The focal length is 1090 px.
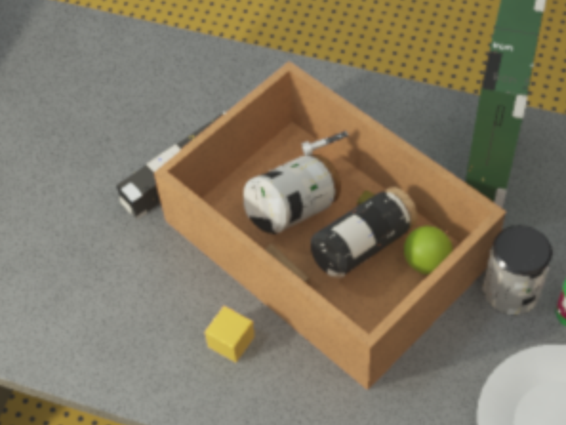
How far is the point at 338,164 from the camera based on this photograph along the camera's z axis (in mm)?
1576

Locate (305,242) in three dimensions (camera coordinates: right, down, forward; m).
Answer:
(0.032, 0.042, 1.505)

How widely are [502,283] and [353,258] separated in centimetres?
18.9

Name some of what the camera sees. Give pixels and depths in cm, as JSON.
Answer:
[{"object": "jar", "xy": [292, 193], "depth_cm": 141.5}, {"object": "can", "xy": [517, 269], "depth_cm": 134.5}]

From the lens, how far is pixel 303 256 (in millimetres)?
1493

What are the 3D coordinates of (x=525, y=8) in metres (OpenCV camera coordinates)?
(0.297, -0.250, 1.332)

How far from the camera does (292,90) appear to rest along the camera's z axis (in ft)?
5.11

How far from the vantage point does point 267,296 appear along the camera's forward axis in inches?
56.26

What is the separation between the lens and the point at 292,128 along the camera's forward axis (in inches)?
63.62

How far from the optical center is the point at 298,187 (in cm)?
142.4

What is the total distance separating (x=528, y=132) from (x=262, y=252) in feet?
1.58

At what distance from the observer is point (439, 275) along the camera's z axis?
52.49 inches

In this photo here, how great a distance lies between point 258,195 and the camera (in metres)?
1.43
